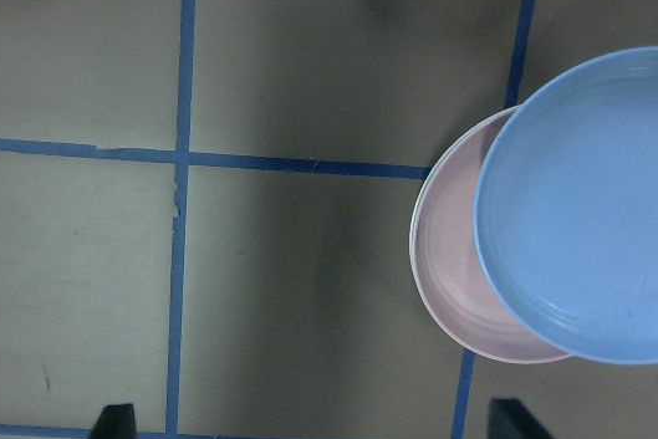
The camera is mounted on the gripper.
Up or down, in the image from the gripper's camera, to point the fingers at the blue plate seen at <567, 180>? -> Up
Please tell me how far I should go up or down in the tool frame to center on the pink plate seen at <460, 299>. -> Down: 4.6cm
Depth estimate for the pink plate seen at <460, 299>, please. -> Roughly 45.5cm
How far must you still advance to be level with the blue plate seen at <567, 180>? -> Roughly 28.3cm
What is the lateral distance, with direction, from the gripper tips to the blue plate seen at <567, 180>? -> Right: 21.9cm
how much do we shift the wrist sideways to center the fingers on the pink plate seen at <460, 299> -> Right: 14.4cm
